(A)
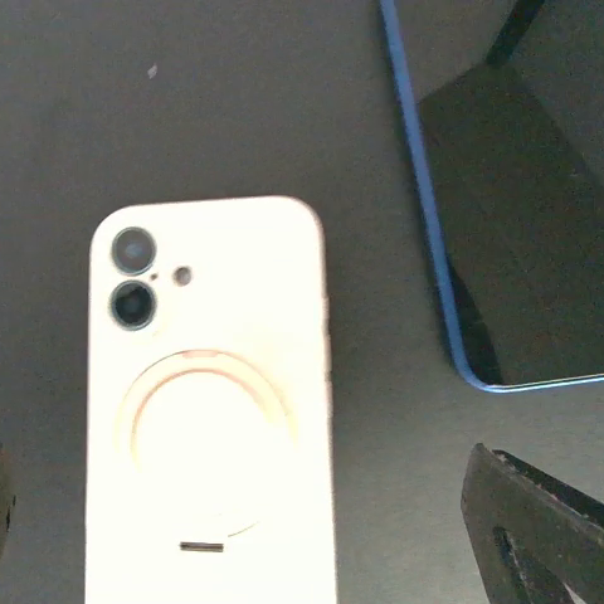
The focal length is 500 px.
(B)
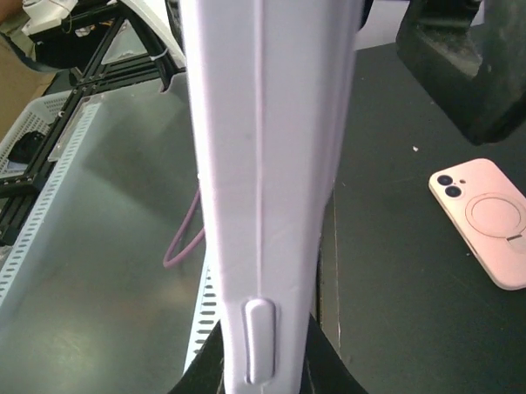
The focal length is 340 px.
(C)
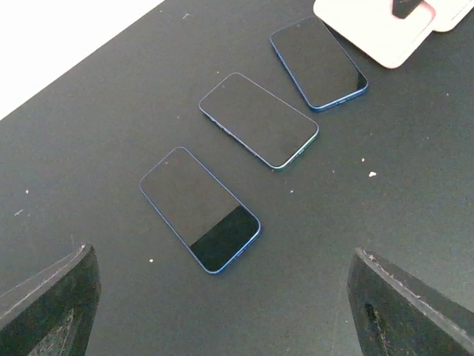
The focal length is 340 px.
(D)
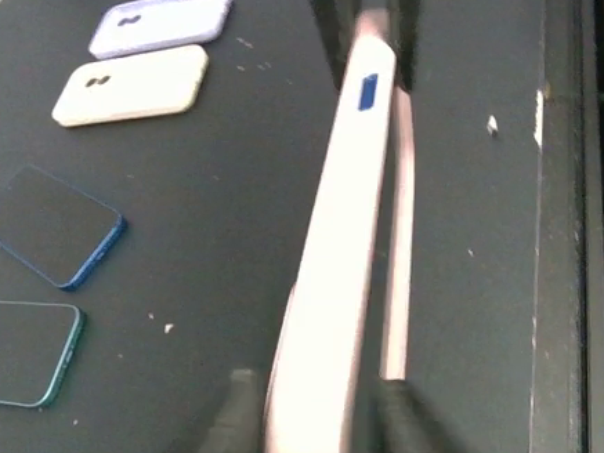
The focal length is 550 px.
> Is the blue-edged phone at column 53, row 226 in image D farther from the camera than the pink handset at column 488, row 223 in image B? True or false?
true
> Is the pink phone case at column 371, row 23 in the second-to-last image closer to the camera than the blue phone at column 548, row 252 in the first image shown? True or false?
false
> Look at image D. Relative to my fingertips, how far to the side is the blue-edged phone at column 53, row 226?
21.3 centimetres left
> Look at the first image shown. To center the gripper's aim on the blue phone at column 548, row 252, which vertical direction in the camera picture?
up
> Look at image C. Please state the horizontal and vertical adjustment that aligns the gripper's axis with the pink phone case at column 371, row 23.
17.5 centimetres right; 4.1 centimetres up
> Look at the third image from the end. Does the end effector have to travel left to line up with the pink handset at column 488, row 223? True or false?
false
